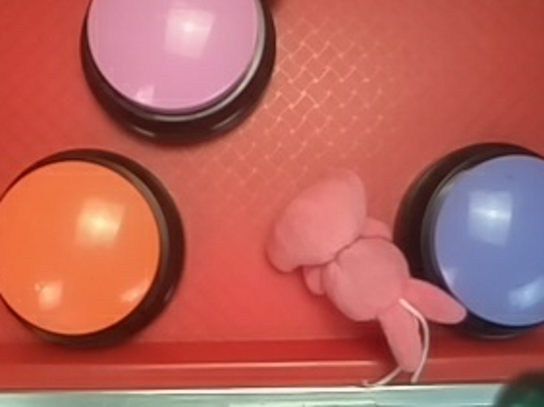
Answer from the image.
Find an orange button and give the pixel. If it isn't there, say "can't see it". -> (78, 247)
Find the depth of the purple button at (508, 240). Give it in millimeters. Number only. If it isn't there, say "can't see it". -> 263
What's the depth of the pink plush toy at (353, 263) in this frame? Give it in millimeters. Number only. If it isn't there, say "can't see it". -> 268
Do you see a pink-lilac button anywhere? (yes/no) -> Yes.
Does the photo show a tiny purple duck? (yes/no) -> No.
